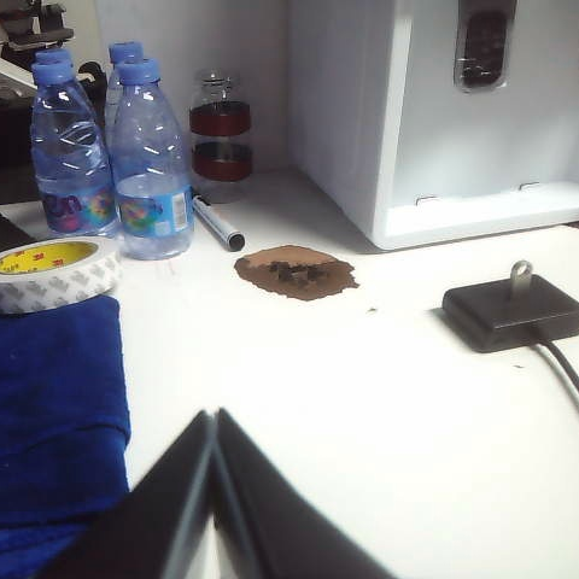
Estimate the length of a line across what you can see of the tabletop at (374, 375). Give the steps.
Physical size ≈ 27.1 cm
Edge pixels: (127, 375), (562, 375)
Size in the image = 562 − 127 = 435 px
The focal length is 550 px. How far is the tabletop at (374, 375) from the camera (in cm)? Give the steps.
Distance from the camera = focal length × physical size ÷ size in the image = 550 × 27.1 ÷ 435 = 34.3 cm
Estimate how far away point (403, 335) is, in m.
0.376
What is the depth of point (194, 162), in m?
0.594
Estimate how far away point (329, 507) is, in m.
0.272
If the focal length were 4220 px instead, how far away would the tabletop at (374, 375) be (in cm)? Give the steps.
Distance from the camera = focal length × physical size ÷ size in the image = 4220 × 27.1 ÷ 435 = 262.9 cm
